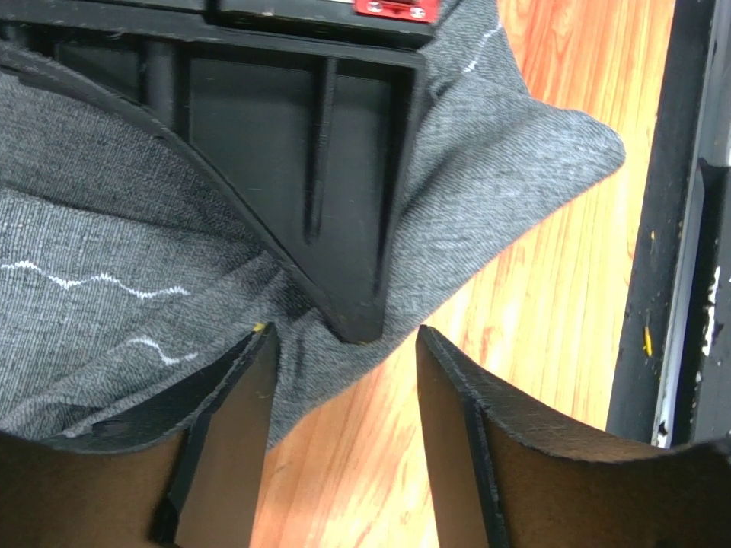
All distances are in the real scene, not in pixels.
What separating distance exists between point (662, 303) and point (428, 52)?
160 mm

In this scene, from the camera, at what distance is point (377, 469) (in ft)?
0.58

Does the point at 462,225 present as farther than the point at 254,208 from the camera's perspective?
Yes

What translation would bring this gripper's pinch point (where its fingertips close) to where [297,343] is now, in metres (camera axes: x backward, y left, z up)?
(-0.009, 0.016, -0.002)

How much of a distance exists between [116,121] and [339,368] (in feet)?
0.39

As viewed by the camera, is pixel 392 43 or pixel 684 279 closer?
pixel 392 43

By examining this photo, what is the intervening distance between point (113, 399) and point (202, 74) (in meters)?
0.11

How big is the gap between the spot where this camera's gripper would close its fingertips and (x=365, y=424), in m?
0.04

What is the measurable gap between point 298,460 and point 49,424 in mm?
81

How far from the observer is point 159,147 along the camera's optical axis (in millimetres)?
175

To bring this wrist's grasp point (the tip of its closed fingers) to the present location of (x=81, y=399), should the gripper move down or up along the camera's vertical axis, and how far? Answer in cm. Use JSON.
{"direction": "down", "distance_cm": 2.0}

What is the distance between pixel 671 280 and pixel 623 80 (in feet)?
0.31

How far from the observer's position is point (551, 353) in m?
0.20

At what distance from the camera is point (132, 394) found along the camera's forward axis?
0.526 ft

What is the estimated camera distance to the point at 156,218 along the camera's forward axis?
6.85 inches

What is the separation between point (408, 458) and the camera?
0.18 m

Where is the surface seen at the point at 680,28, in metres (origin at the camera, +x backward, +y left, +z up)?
(-0.253, -0.159, 0.124)

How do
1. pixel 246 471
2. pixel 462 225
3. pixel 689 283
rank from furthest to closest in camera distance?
pixel 689 283, pixel 462 225, pixel 246 471

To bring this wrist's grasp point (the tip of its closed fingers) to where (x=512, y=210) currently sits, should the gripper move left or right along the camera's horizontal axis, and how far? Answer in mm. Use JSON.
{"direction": "right", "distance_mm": 52}

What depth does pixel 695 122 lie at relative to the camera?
25.0 cm

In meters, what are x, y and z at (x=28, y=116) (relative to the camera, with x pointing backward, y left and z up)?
(-0.165, 0.116, 0.054)

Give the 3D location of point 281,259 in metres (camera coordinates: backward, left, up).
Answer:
(-0.135, 0.023, 0.004)

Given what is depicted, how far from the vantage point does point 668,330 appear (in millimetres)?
231

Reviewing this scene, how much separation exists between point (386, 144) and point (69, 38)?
0.08 meters

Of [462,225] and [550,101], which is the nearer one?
[462,225]

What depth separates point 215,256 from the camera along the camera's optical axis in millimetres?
175

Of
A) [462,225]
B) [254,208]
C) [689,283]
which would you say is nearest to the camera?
[254,208]
